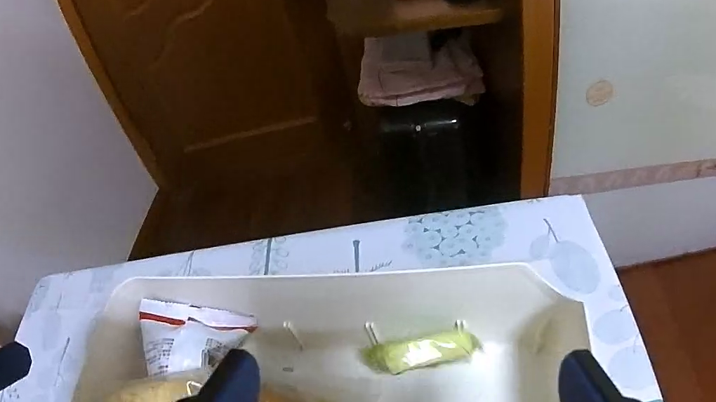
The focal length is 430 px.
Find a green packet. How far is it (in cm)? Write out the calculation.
Pixel: (443, 346)
Edges: (366, 362), (479, 342)
Apparent size = sqrt((479 - 366)**2 + (362 - 342)**2) = 115 px
Actual size ~ 7.7 cm
Depth = focal length * actual size / apparent size = 430 * 7.7 / 115 = 28.8 cm
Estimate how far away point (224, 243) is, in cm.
130.8
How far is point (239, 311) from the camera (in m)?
0.276
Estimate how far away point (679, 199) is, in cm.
86.2
